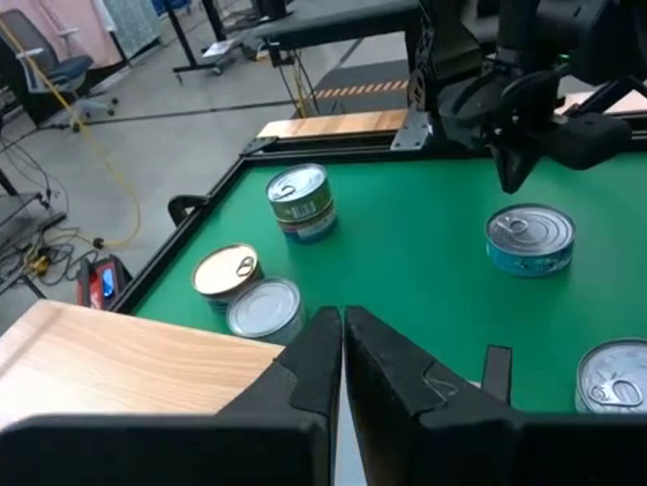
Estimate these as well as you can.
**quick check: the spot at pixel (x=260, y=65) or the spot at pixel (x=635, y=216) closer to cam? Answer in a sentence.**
Between the spot at pixel (x=260, y=65) and the spot at pixel (x=635, y=216), the lens is nearest to the spot at pixel (x=635, y=216).

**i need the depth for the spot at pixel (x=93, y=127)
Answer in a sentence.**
From the lens, the spot at pixel (x=93, y=127) is about 4.15 meters away.

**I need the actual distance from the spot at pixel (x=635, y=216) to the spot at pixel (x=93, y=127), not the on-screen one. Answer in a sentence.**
A straight line from the spot at pixel (x=635, y=216) to the spot at pixel (x=93, y=127) would be 4.62 meters long.

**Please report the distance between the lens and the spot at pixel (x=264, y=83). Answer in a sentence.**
The camera is separated from the spot at pixel (x=264, y=83) by 3.80 meters.

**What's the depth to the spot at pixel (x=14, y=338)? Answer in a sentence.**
The spot at pixel (x=14, y=338) has a depth from the camera of 0.36 meters.

